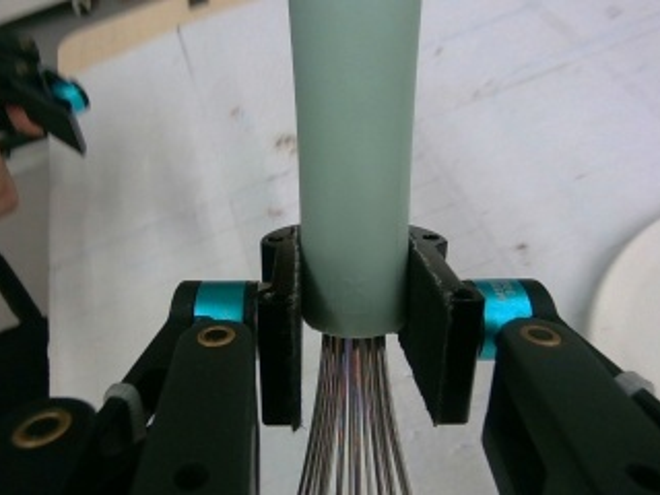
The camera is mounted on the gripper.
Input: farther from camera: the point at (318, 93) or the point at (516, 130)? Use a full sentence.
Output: Comparing the point at (516, 130) and the point at (318, 93), the more distant object is the point at (516, 130).
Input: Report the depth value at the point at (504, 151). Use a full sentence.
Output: The point at (504, 151) is at a depth of 10.7 in.
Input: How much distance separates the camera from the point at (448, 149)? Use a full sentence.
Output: The point at (448, 149) has a depth from the camera of 11.0 in.
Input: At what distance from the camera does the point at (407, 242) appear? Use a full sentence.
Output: In this image, the depth of the point at (407, 242) is roughly 3.8 in.
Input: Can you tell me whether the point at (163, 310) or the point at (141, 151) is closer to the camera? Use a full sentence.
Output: Looking at the point at (163, 310) and the point at (141, 151), what sits nearer the lens is the point at (163, 310).
